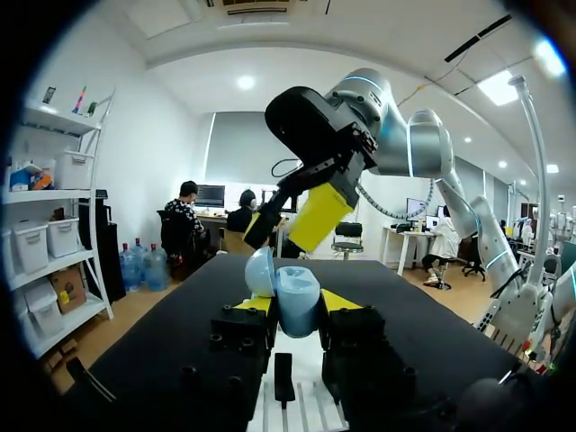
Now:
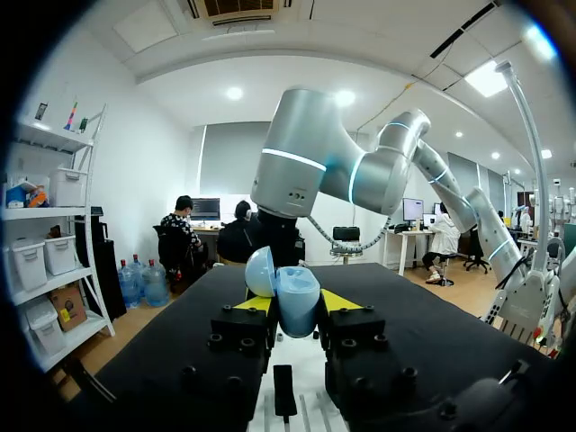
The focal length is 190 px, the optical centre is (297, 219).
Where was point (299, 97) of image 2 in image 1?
moved
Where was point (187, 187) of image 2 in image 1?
[193, 173]
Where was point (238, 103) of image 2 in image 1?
[248, 93]
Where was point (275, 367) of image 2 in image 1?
[276, 355]
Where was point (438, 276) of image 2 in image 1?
[436, 279]
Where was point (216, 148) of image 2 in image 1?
[224, 136]
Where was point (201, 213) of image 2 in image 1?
[205, 200]
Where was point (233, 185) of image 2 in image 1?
[240, 174]
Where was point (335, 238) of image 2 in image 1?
[337, 232]
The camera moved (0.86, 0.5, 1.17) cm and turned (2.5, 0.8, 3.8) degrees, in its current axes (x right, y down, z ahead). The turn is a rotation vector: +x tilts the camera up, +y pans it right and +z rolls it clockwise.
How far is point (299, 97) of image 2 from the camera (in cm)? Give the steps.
In image 1: it moved, so can't triangulate
Depth ≈ 21.5 cm
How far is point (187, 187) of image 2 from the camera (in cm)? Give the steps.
In image 1: (193, 173)
Lens distortion: too large to triangulate
Depth ≈ 279.9 cm
